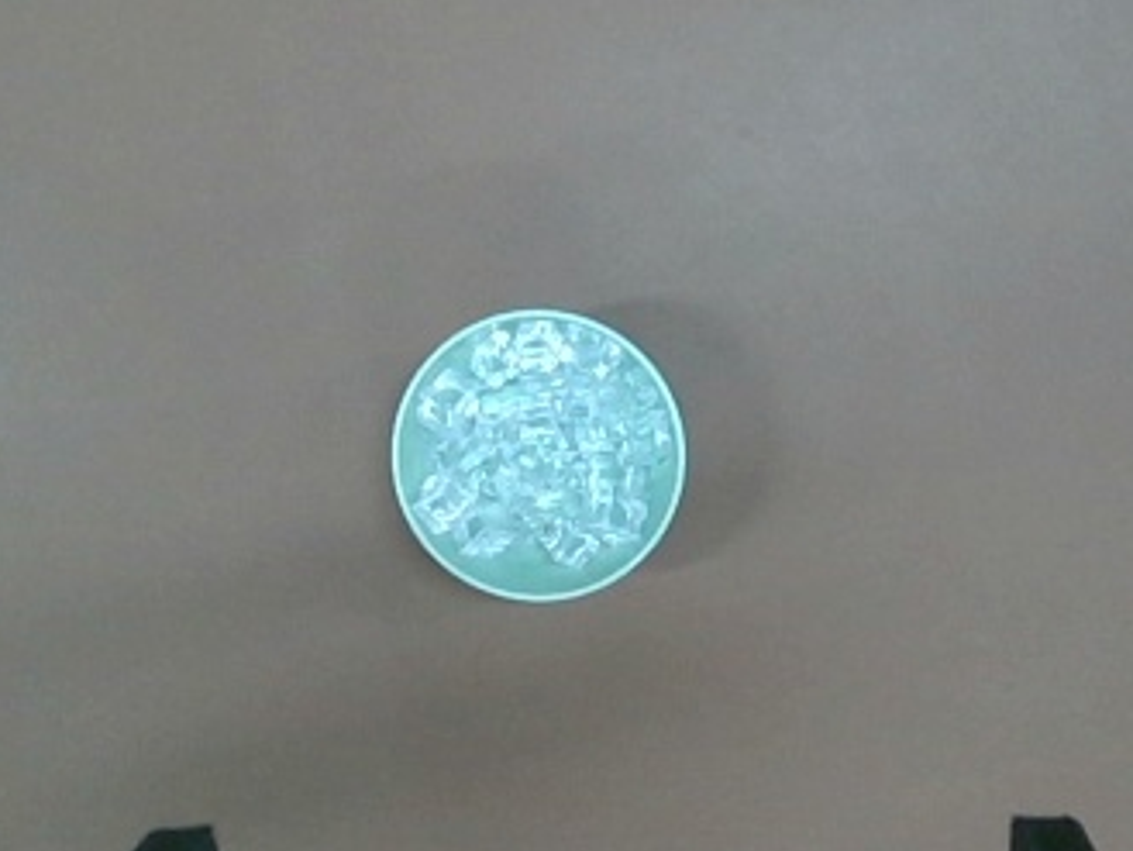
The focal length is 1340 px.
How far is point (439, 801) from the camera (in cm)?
67.4
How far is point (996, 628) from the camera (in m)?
0.670
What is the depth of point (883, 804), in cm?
67.5
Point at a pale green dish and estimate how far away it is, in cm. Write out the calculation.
Pixel: (528, 577)
Edge pixels: (394, 456), (687, 456)
Size in pixels = 687 - 394 = 293 px
Actual size ≈ 13.5 cm
Distance from the camera = focal length × actual size / size in pixels = 1340 × 13.5 / 293 = 61.7 cm
